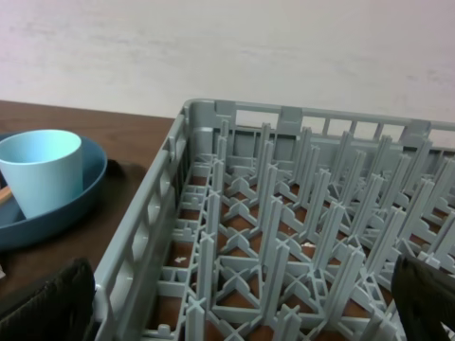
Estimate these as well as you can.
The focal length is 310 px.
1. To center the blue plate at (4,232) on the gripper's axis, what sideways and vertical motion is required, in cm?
Left 20.0 centimeters, down 8.7 centimeters
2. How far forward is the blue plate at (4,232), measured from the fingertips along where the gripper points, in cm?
14.2 centimeters
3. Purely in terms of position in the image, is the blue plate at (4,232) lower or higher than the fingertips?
Higher
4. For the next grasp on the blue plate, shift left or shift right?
Left
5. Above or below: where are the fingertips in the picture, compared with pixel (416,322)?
Above
